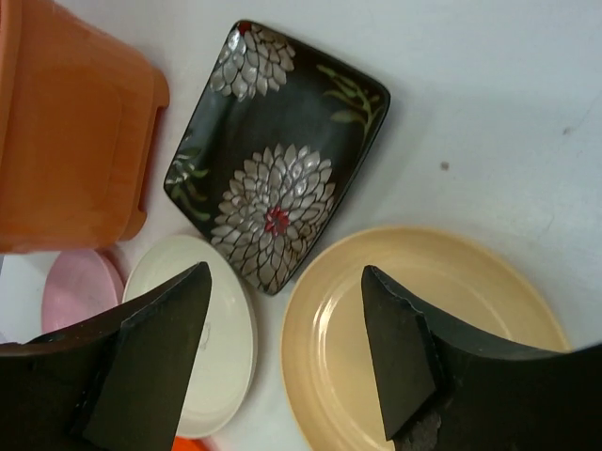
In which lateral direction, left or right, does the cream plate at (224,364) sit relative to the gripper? left
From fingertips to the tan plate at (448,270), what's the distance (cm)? 14.6 cm
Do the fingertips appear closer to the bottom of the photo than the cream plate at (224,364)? no
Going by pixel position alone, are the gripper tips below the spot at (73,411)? no
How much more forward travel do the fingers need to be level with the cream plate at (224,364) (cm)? 4.5 cm
